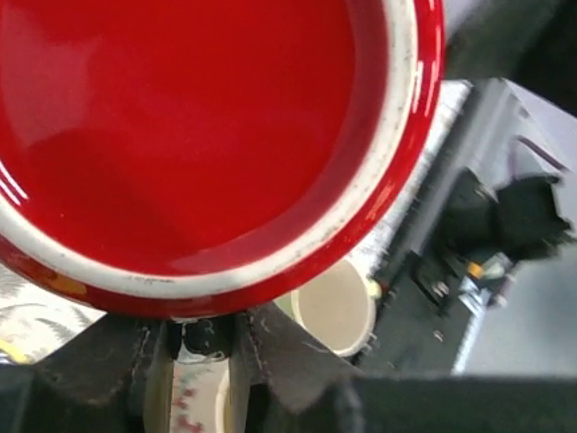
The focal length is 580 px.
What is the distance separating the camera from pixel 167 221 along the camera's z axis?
92mm

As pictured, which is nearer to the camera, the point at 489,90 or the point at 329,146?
the point at 329,146

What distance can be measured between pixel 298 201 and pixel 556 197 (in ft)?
1.883

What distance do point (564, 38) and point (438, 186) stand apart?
0.551 m

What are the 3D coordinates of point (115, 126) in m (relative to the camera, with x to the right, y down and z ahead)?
(-0.028, -0.014, 0.089)

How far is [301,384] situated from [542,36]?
0.585ft

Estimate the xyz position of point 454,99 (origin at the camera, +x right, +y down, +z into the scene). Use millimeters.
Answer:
(225, -162, 824)

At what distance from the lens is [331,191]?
93 millimetres

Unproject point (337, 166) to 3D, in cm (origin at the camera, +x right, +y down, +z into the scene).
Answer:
(0.7, -0.8, 9.4)

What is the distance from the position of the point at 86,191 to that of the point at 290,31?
4.1cm

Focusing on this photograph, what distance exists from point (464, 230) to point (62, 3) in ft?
2.141

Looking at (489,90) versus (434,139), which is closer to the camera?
(434,139)

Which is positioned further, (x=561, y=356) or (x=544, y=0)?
(x=561, y=356)

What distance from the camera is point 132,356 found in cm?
8.2

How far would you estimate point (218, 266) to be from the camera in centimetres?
9.2

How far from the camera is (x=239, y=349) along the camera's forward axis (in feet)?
0.311

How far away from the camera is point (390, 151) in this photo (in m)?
0.091

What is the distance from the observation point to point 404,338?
0.642 meters

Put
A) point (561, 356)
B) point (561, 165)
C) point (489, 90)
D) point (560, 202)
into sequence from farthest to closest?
point (561, 165)
point (489, 90)
point (561, 356)
point (560, 202)

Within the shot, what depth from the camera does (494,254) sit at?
26.86 inches

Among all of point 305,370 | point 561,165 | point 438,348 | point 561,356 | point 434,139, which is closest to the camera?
point 305,370

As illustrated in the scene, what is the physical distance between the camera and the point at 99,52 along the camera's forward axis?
86 millimetres
